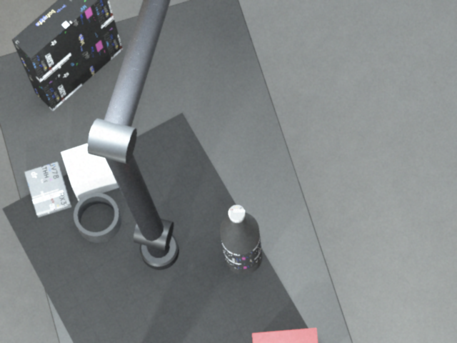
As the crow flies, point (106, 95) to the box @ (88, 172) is 0.23 m.
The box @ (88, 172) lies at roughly 3.30 m from the camera.
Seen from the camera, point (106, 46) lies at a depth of 3.41 m.
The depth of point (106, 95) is 3.46 m.
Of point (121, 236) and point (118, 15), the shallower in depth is point (121, 236).
